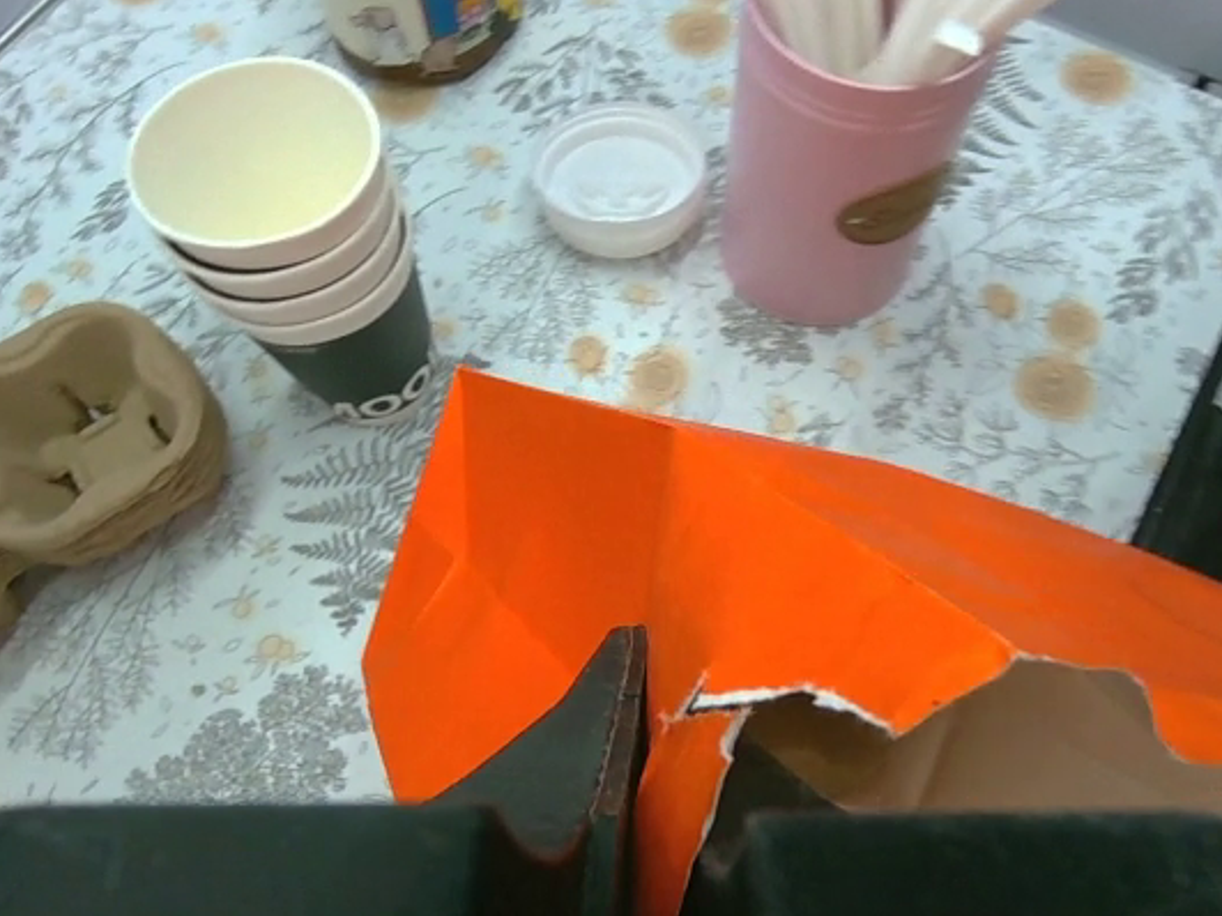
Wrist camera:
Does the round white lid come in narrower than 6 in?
Yes

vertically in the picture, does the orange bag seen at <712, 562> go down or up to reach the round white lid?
Up

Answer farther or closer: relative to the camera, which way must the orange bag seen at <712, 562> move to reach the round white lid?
Farther

